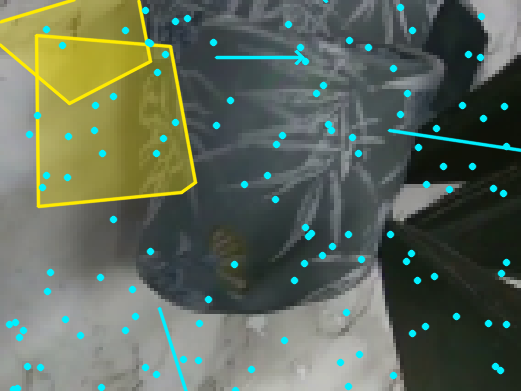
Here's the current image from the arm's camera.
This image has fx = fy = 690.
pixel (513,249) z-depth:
0.178 m
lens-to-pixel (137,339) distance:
0.201 m
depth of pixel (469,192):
0.173 m
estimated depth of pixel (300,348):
0.241 m
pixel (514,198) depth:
0.163 m
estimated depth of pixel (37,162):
0.178 m
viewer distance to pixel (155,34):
0.158 m
